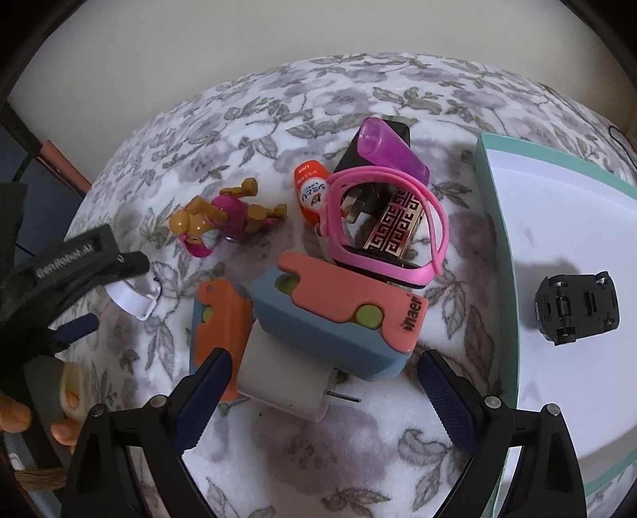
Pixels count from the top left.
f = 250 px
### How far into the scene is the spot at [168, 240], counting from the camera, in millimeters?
It's roughly 194 mm from the lens.

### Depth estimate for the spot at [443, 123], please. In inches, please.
About 6.1 in from the camera.

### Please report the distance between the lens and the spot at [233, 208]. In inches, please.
Its depth is about 5.4 in.

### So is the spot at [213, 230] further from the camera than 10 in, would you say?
No

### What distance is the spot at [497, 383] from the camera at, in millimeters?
96 mm or so.

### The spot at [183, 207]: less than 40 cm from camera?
Yes

